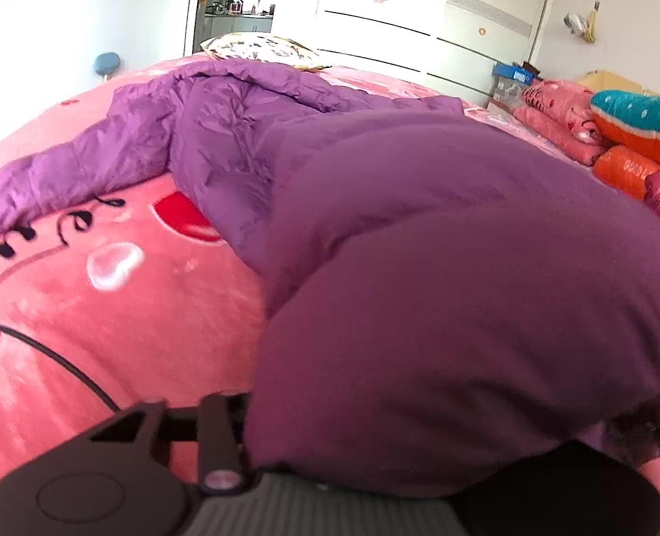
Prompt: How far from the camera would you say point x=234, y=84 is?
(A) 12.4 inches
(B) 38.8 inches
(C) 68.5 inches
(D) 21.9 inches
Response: (A)

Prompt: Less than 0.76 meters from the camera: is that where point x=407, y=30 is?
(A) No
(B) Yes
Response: (A)

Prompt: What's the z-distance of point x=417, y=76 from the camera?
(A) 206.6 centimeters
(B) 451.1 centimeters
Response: (A)

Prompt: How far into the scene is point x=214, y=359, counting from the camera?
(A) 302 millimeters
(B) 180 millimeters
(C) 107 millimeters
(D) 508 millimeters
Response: (B)

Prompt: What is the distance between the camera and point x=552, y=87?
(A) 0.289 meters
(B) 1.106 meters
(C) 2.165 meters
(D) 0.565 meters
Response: (B)

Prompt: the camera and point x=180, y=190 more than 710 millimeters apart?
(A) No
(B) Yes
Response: (A)

